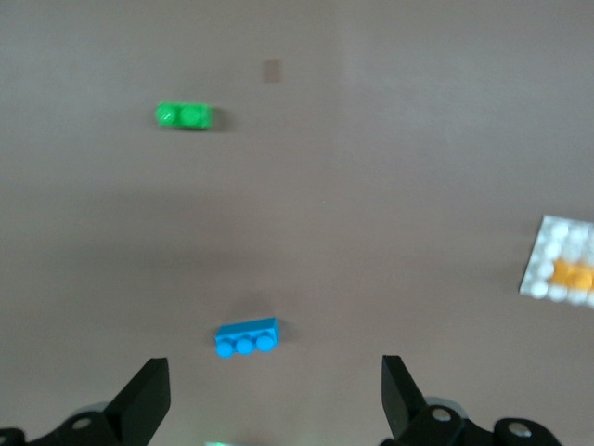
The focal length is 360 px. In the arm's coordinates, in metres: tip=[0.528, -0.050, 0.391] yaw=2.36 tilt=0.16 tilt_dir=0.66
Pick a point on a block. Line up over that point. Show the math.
Block: pixel (242, 338)
Where the gripper would land: (298, 203)
Error right in the image ~ -0.088 m
Error up in the image ~ -0.200 m
Image right, in the arm's axes = (cos(yaw), sin(yaw)) = (cos(2.36), sin(2.36)) = (-0.710, 0.704)
Image up, in the arm's axes = (-sin(yaw), cos(yaw)) = (-0.704, -0.710)
Move = error right * image right + error up * image up = -0.088 * (-0.710, 0.704) + (-0.200) * (-0.704, -0.710) = (0.203, 0.080) m
Goal = tip + move = (0.528, -0.050) + (0.203, 0.080) = (0.731, 0.030) m
Length of the move = sqrt(0.203**2 + 0.080**2) = 0.218 m
Lined up to begin with (within 0.02 m)? 0.218 >= 0.02, so no
